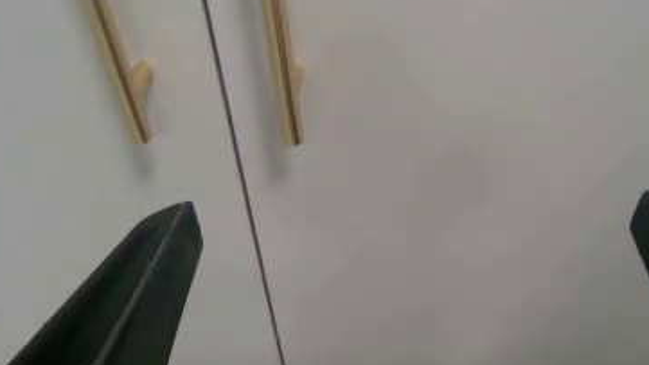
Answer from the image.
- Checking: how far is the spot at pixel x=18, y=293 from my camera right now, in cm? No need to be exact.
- Approximately 45 cm.
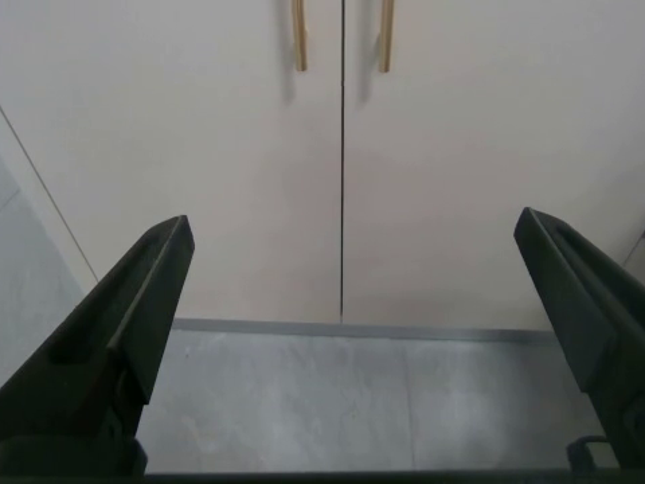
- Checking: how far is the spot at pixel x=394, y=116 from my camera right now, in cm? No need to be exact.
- Approximately 52 cm.
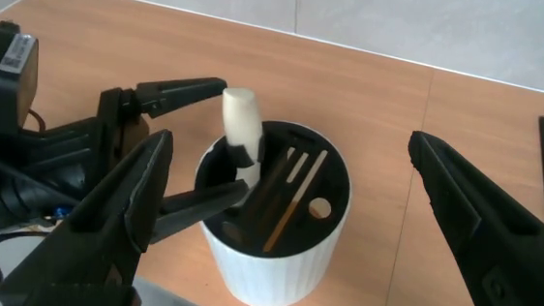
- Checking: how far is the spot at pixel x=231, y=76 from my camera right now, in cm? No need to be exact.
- Approximately 72 cm.
